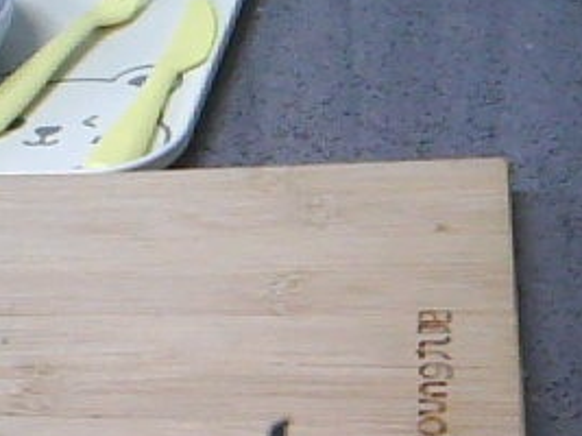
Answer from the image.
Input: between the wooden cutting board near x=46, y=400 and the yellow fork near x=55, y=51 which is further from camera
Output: The yellow fork.
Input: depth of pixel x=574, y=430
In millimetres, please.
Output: About 299 mm.
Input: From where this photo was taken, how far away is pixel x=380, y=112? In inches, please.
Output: About 17.8 in.
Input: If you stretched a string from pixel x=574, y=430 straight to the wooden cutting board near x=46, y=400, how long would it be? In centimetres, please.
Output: About 14.9 cm.
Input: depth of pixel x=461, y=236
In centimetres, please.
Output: About 34.9 cm.
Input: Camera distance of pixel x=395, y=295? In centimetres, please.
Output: About 32.8 cm.
